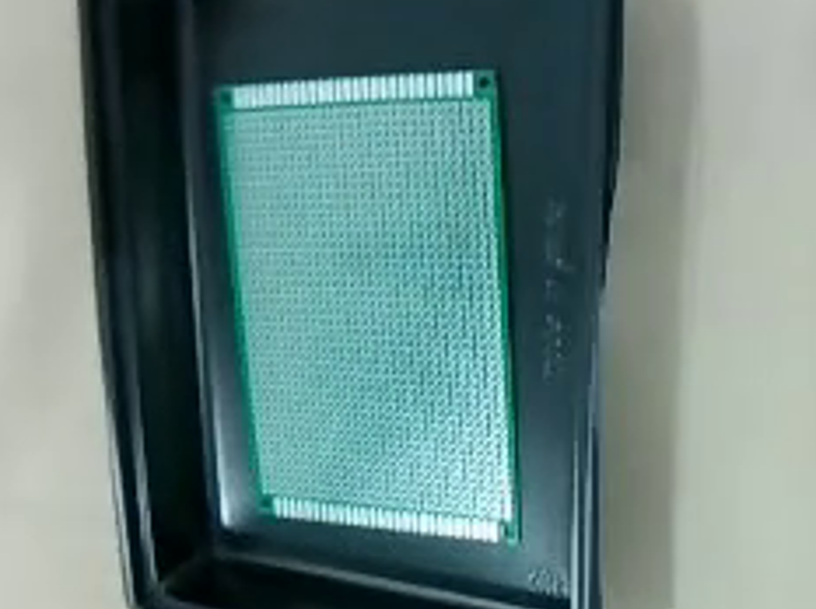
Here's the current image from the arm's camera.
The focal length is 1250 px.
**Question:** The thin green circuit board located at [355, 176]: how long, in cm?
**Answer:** Around 12.0 centimetres.

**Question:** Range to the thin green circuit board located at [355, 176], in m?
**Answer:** Around 0.309 metres.

